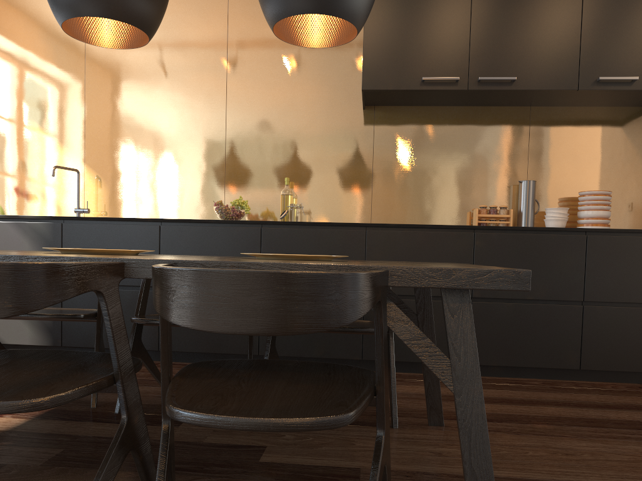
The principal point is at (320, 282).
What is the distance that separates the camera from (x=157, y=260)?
1273 millimetres

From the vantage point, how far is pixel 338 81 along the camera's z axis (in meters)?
3.94

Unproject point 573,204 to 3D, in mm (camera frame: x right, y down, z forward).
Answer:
(1748, -537, 3832)

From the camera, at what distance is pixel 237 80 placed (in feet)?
13.2

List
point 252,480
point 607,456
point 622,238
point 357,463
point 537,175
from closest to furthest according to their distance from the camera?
point 252,480 → point 357,463 → point 607,456 → point 622,238 → point 537,175

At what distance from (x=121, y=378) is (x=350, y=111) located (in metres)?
3.10

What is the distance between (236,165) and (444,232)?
166 centimetres

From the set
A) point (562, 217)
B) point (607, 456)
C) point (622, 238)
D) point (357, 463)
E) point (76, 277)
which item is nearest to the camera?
point (76, 277)

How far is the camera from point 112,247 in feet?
11.2

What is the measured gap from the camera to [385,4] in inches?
135

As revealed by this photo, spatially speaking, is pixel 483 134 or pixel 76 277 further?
pixel 483 134

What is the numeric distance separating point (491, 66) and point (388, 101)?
2.36 ft

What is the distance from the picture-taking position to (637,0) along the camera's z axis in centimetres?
329

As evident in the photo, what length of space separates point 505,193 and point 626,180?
2.67ft

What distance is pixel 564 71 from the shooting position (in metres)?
3.35

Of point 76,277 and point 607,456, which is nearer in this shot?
point 76,277

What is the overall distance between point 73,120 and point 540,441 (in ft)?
12.5

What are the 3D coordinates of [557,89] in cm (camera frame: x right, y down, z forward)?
(143, -116, 336)

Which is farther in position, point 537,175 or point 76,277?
point 537,175

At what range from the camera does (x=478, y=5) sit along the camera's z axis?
11.1ft

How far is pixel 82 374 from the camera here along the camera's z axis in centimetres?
131

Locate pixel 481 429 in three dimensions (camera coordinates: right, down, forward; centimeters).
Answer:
(36, 34, 126)

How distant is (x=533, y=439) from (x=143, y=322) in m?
1.63
